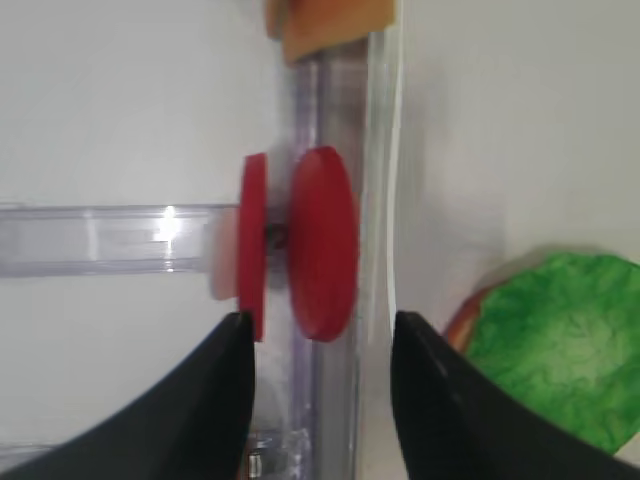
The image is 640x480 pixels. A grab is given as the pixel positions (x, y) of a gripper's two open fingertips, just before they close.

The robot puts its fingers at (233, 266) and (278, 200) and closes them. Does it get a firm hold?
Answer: No

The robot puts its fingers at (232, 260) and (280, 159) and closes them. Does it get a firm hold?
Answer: No

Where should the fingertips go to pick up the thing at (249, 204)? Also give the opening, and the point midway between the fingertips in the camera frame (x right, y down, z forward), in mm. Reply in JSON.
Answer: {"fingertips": [[214, 232], [295, 234]], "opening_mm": 33, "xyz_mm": [-27, 6, 200]}

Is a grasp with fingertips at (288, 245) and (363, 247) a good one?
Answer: Yes

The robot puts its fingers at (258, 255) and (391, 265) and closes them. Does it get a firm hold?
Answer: No

